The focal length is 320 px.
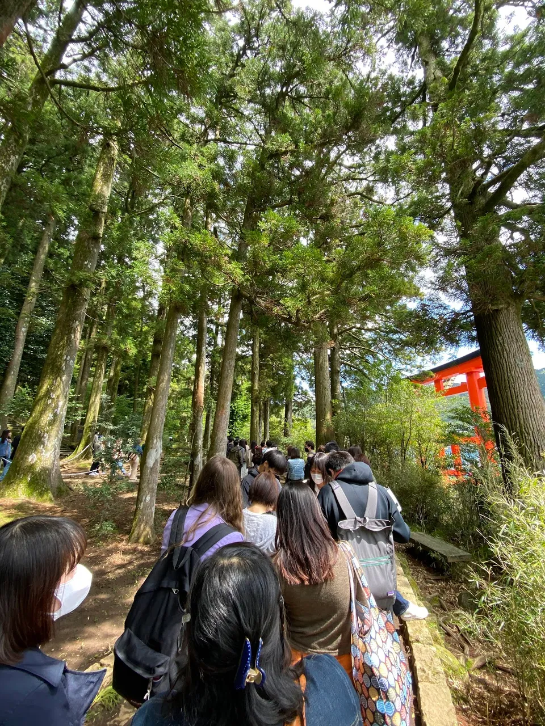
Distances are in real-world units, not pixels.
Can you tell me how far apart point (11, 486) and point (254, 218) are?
282 inches

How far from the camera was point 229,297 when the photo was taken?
7.43 m

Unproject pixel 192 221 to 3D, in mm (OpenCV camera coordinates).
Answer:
(-1925, -3418, 7707)

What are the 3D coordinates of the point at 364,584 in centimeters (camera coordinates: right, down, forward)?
(43, 105, 151)

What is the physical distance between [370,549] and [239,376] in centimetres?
1487

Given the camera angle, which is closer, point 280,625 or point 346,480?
point 280,625

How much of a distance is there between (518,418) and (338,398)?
5774mm

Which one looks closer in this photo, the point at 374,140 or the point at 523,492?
the point at 523,492

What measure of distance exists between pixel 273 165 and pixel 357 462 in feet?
21.3

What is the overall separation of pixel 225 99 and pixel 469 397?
11854mm

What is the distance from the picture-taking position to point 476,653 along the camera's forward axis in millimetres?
2730

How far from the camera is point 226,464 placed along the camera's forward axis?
203 cm

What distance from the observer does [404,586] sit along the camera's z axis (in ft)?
10.8

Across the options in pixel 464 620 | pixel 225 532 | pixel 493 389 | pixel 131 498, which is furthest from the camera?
pixel 131 498

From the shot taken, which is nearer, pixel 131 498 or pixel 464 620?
pixel 464 620

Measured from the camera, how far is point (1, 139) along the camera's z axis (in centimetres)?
495

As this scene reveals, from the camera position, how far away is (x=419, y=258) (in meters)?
4.42

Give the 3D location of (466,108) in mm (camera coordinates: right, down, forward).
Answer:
(3427, -4498, 5629)

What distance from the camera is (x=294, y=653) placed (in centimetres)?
157

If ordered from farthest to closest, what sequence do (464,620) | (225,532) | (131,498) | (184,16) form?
(131,498)
(184,16)
(464,620)
(225,532)

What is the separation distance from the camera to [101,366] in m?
13.0

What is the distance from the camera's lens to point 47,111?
7.75 m

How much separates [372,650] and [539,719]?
132 centimetres
